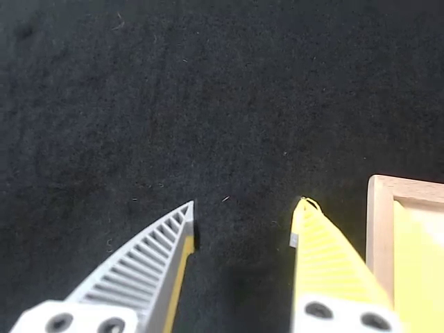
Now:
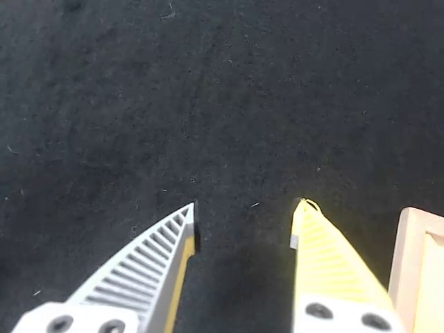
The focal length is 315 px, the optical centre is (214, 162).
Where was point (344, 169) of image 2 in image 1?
[310, 149]
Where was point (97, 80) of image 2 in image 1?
[56, 102]
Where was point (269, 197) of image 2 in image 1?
[239, 189]
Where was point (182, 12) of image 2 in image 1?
[131, 20]
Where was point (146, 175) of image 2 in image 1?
[115, 187]
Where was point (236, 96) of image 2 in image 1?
[194, 95]
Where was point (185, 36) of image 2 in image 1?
[137, 43]
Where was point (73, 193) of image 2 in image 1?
[47, 216]
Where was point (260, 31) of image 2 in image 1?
[210, 26]
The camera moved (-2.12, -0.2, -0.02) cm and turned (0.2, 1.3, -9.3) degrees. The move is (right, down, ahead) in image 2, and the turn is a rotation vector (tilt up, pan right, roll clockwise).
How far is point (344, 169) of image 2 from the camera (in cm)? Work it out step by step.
Same point in image 1: (310, 149)
Lens distortion: small
With the camera's turn undone = (310, 149) rotated by (-0.2, -1.3, 9.3) degrees = (303, 165)
Shift in x = 303 − 344 = -41 px
Pixels from centre = 303 − 214 = 89 px
Depth = (focal length × move right − pixels from centre × move ahead) ÷ shift = (315 × (-2.12) − 89 × (-0.02)) ÷ (-41) = (-667.8 − (-1.78)) ÷ (-41) = -666.02 ÷ (-41) = 16.2 cm
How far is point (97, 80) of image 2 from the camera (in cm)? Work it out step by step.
Same point in image 1: (56, 102)
Lens distortion: small
With the camera's turn undone = (56, 102) rotated by (-0.2, -1.3, 9.3) degrees = (59, 77)
Shift in x = 59 − 97 = -38 px
Pixels from centre = 59 − 214 = -155 px
Depth = (focal length × move right − pixels from centre × move ahead) ÷ shift = (315 × (-2.12) − (-155) × (-0.02)) ÷ (-38) = (-667.8 − 3.1) ÷ (-38) = -670.9 ÷ (-38) = 17.7 cm
